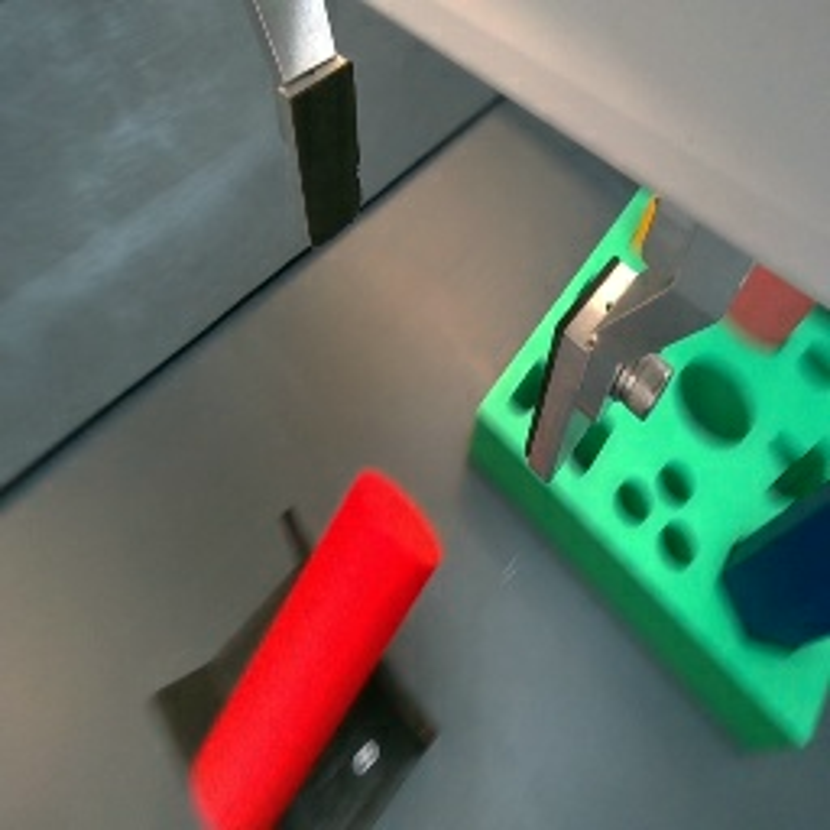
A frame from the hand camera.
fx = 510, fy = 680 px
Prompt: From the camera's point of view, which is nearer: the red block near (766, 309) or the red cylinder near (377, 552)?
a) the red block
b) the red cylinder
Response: b)

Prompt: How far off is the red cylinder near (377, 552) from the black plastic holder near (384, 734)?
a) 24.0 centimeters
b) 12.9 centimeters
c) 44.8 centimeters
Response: b)

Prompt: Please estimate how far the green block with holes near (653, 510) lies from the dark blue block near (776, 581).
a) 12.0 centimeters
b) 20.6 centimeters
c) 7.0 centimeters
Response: c)

